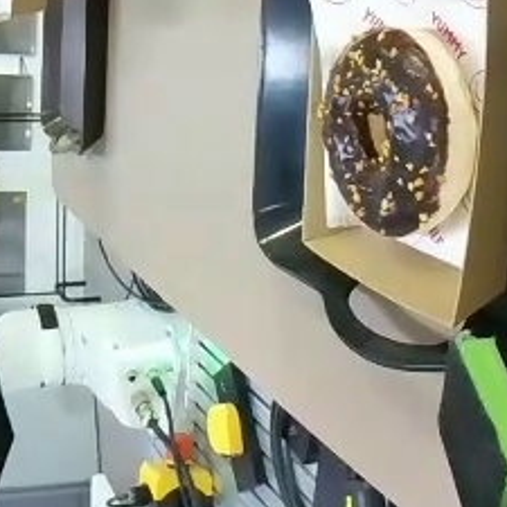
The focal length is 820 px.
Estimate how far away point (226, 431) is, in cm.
90.1
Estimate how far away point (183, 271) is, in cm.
69.9
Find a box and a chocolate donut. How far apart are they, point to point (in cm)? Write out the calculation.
Box: at (424, 285), depth ~ 35.0 cm
Chocolate donut: at (399, 127), depth ~ 33.8 cm
Offset in the image plane ~ 7.2 cm
Depth offset = 35.0 - 33.8 = 1.2 cm
Total distance = sqrt(offset in the image plane**2 + depth offset**2) = sqrt(7.2**2 + 1.2**2) = 7.3 cm
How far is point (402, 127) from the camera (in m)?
0.336
